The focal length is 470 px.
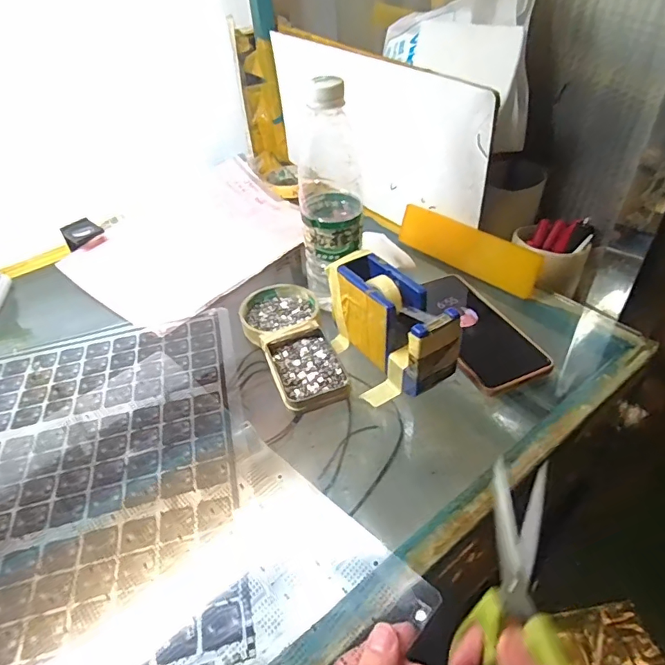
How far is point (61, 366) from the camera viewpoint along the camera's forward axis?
0.491 m

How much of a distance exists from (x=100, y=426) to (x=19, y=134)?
52.4cm

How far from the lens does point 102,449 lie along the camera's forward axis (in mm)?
405

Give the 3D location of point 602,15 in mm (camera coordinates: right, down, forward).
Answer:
(269, -316, 469)

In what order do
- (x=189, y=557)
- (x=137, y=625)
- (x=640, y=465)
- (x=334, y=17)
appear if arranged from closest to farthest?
1. (x=137, y=625)
2. (x=189, y=557)
3. (x=334, y=17)
4. (x=640, y=465)

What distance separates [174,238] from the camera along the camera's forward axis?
664 millimetres

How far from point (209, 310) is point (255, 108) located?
0.451 metres

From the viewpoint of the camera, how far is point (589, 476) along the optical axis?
3.874ft

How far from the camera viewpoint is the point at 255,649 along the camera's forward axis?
28.3 cm

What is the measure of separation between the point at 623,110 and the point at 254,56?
0.543m

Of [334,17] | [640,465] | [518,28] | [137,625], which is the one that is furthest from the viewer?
[640,465]

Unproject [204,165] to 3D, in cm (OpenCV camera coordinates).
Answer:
(-21.3, -27.7, 77.9)

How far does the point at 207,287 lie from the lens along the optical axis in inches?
22.66

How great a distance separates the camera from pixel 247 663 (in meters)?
0.278

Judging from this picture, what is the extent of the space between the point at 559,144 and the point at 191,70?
544 millimetres

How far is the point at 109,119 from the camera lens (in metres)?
0.732

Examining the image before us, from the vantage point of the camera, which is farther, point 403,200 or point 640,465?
point 640,465

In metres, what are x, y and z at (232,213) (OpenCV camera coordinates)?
(-0.151, -0.180, 0.712)

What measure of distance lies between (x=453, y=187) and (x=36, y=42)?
0.615m

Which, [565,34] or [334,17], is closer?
[565,34]

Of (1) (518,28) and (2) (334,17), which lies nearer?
(1) (518,28)

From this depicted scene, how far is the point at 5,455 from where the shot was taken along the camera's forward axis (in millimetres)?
409

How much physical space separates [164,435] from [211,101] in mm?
564
